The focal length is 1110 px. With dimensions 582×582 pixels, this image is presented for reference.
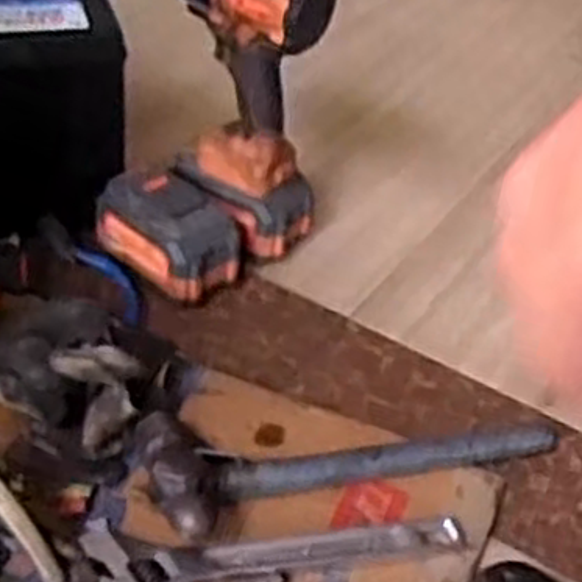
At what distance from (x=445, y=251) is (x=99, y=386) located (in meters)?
0.424

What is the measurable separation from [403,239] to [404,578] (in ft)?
1.325

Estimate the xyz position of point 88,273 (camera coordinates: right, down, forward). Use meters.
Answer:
(-0.188, -0.015, 1.036)

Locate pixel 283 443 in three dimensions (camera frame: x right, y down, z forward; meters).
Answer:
(-0.006, 0.122, 0.883)

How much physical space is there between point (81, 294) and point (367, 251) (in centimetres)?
27.5

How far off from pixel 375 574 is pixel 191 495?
5.79 inches

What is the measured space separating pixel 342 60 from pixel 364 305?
52.5 centimetres

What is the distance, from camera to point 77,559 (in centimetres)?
73.4

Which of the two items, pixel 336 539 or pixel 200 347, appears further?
pixel 200 347

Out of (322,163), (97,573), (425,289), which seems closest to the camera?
(97,573)

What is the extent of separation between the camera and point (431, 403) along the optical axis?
967mm

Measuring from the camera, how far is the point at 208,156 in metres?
1.056

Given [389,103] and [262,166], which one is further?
[389,103]

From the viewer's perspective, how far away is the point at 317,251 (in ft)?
3.601

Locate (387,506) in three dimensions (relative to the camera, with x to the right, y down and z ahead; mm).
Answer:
(74, 164, 839)

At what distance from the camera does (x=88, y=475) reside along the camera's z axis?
84.4cm

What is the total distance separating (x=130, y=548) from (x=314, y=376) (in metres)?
0.258

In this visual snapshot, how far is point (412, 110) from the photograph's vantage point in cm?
139.8

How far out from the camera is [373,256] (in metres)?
1.079

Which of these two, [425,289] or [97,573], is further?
[425,289]

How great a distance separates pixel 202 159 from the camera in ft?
3.477

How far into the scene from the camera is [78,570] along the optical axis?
72.2 cm

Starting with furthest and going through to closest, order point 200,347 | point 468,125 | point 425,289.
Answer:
point 468,125, point 425,289, point 200,347
